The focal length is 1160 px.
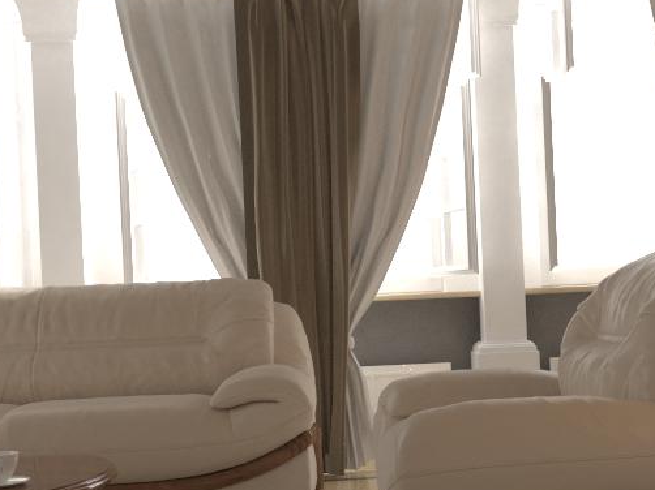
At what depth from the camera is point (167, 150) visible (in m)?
5.27

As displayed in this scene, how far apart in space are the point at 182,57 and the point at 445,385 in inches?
101

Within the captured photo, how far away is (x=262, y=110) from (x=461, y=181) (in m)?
1.30

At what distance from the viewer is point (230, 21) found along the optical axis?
17.4 ft

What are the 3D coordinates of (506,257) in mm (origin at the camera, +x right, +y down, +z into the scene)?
(873, 60, 5592)

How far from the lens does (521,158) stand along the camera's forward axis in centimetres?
598

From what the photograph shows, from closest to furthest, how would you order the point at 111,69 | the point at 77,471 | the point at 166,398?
the point at 77,471, the point at 166,398, the point at 111,69

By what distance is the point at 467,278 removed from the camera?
5957mm

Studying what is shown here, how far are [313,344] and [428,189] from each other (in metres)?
1.28

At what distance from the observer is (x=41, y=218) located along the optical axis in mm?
5633

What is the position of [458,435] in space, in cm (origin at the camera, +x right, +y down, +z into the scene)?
(27, 39, 233)

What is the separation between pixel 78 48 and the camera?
19.0 ft

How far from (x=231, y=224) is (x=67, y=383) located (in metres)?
1.20

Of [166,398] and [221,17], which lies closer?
[166,398]

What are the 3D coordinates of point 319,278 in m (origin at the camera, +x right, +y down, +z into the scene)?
(-0.04, 0.15, 5.23)

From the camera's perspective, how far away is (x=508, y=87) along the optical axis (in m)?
5.63

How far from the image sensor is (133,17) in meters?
5.30

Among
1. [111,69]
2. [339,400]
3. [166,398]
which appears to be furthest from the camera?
[111,69]

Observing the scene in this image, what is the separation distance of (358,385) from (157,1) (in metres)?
1.94

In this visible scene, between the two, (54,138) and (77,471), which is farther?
(54,138)

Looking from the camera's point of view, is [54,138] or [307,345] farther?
[54,138]

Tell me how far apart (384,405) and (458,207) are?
7.48 feet

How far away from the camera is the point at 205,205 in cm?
532
